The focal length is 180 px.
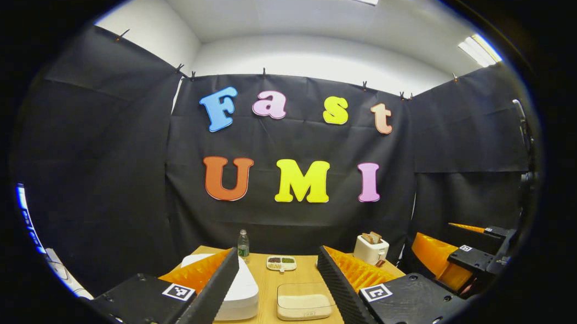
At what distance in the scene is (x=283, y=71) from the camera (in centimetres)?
111.5

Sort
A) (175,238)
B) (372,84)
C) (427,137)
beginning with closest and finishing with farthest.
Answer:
(175,238), (427,137), (372,84)

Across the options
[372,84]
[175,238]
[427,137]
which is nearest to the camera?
[175,238]

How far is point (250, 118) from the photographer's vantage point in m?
1.05

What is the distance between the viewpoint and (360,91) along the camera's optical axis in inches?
44.49

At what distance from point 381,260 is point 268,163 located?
2.913 feet

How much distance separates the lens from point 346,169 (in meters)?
1.06

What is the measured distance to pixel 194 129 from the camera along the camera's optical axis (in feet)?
3.28

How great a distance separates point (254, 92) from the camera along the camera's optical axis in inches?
41.77

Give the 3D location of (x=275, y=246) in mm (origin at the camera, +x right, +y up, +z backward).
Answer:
(-79, -588, -956)

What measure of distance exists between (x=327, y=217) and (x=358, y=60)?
1527 millimetres

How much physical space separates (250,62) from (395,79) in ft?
4.24

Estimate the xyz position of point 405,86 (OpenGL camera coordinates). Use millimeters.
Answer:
(1092, 830, -1215)

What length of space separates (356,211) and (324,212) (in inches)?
8.61

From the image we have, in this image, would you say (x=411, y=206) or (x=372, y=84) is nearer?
(x=411, y=206)

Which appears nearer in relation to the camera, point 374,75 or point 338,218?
point 338,218

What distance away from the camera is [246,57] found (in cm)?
117.5

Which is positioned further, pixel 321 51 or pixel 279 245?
pixel 321 51

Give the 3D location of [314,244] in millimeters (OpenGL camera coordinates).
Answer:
(171, -595, -986)

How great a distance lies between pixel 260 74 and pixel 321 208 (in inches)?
43.04

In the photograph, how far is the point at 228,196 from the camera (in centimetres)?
99.4

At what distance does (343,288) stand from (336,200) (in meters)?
1.02

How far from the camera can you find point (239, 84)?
3.445ft
